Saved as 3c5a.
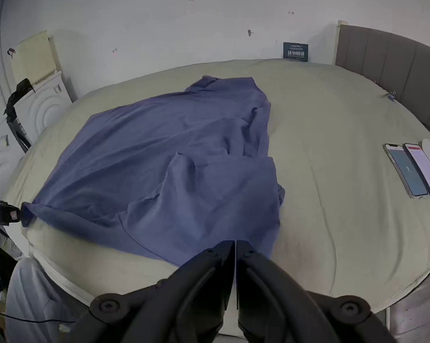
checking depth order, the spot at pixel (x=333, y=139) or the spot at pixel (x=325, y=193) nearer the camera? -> The spot at pixel (x=325, y=193)
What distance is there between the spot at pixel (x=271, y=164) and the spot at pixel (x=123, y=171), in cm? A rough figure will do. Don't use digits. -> Twenty-four centimetres
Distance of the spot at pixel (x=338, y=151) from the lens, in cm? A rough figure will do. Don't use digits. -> Twenty-four centimetres
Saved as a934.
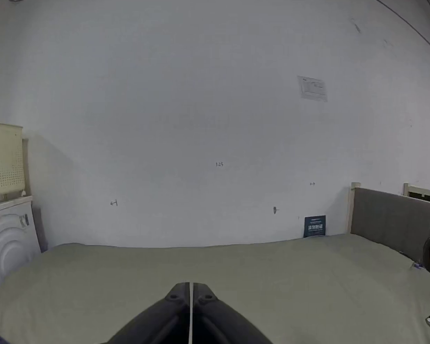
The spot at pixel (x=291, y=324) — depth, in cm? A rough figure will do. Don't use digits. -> Forty-two centimetres
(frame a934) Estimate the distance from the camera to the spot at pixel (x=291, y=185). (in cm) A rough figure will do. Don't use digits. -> One hundred seventeen centimetres
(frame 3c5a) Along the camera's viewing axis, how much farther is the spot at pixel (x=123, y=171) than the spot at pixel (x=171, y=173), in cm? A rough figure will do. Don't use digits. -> Four centimetres
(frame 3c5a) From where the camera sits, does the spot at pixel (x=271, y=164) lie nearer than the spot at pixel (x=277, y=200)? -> No
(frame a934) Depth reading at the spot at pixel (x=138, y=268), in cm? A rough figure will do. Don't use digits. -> Seventy-seven centimetres
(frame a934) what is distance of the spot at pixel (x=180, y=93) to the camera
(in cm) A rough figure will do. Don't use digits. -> One hundred nine centimetres
